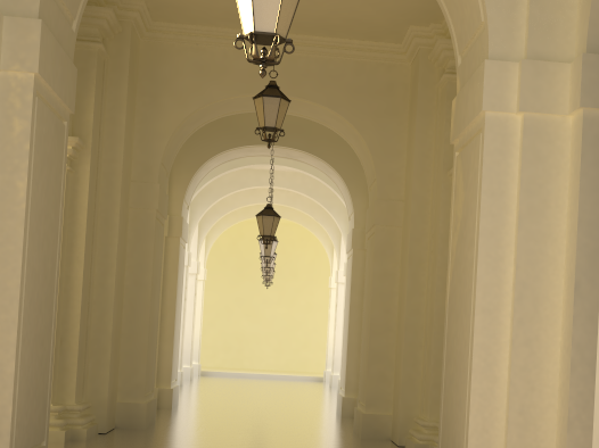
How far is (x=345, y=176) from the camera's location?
839 inches

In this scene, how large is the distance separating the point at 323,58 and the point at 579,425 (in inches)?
413

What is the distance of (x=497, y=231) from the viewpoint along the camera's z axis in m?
8.13

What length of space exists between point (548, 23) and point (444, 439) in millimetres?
3775

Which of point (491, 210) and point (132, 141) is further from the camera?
point (132, 141)

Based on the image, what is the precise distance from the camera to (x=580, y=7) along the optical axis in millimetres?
8172

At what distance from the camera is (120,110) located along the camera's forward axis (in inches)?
620

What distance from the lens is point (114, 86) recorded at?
621 inches

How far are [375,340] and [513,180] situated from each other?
861 centimetres

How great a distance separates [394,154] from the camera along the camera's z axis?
1682 cm

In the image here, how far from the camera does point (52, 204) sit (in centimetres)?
899

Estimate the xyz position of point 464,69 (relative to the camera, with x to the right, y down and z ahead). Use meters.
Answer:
(1.54, -1.43, 9.34)

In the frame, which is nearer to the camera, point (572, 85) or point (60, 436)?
point (572, 85)

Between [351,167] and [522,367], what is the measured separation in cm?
1366

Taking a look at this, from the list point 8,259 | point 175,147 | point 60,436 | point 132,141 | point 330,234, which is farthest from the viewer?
point 330,234

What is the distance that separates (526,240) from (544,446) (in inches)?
66.4

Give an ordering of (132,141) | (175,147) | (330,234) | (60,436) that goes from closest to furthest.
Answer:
(60,436) → (132,141) → (175,147) → (330,234)

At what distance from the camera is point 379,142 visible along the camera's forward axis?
16.8 meters

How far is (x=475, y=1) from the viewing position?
863 centimetres

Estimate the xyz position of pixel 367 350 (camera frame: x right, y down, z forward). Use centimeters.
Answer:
(114, 214, 1665)

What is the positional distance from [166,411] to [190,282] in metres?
13.8

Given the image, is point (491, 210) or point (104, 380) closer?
point (491, 210)

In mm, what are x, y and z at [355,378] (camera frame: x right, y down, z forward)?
(1186, 3253, 20839)
